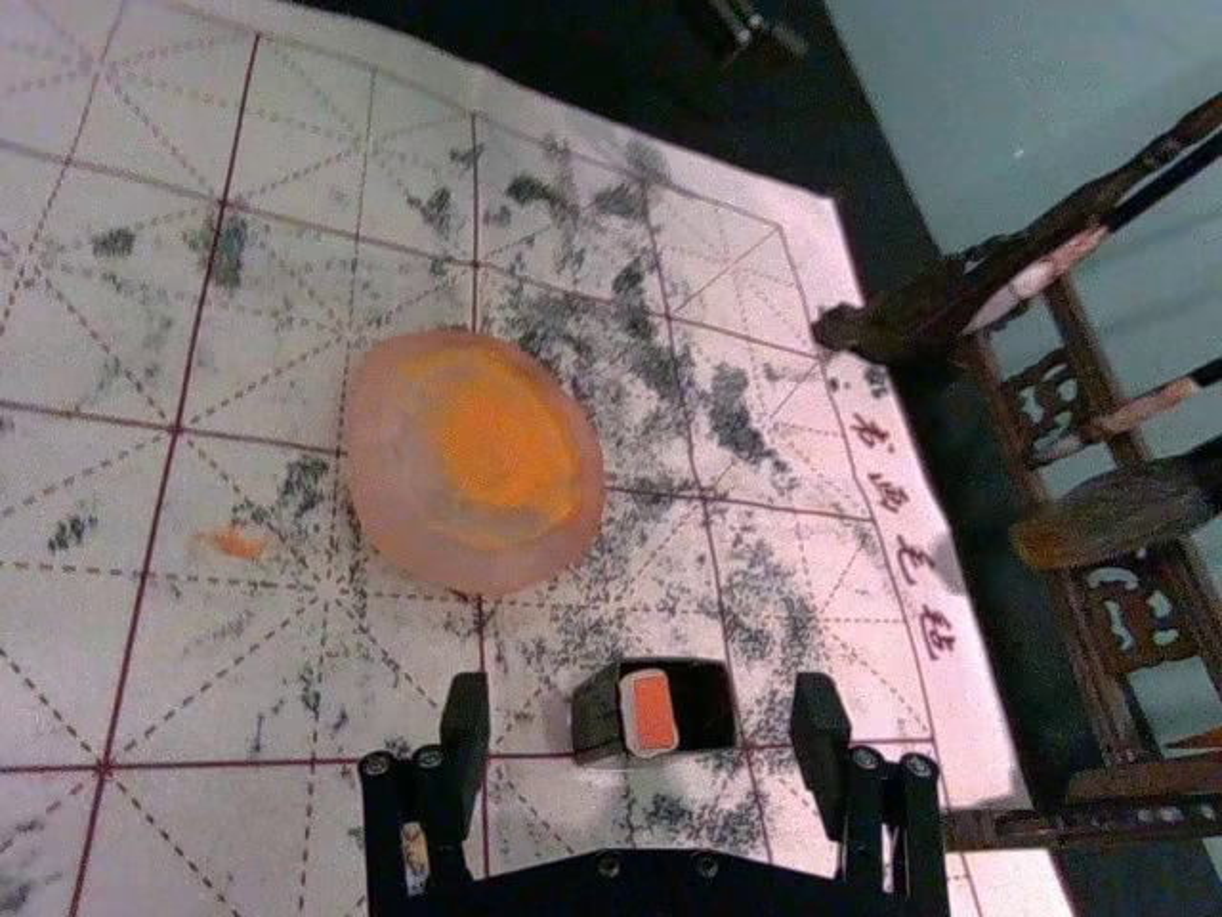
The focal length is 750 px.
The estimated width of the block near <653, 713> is 1.3 centimetres.
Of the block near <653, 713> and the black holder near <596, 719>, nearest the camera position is the block.
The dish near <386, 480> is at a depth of 24.7 centimetres.
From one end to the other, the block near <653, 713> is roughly 2.0 centimetres.
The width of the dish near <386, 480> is 9.2 centimetres.
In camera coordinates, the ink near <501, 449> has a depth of 26.9 centimetres.
